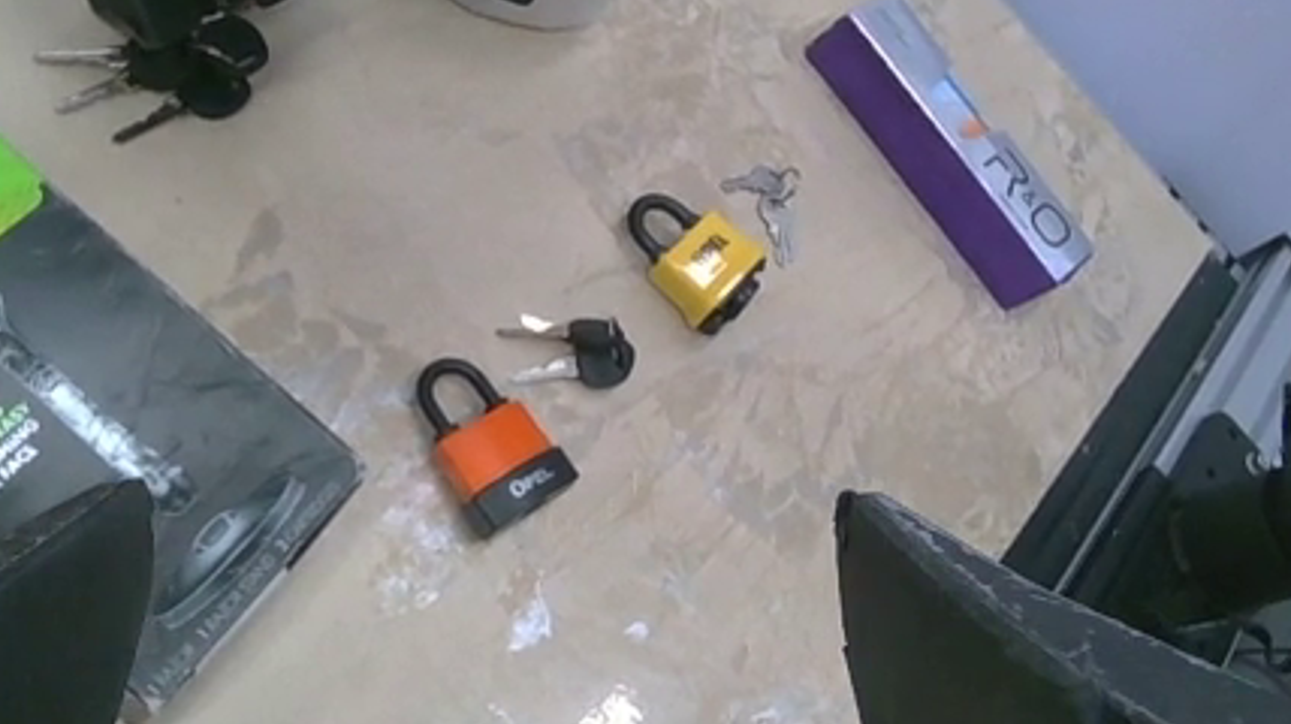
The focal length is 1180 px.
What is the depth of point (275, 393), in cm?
37.3
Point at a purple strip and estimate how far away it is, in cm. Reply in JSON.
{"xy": [879, 98], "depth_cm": 65.4}
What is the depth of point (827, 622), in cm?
51.9
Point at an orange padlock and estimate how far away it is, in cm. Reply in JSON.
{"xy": [505, 466], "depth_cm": 45.8}
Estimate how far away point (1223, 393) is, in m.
0.703
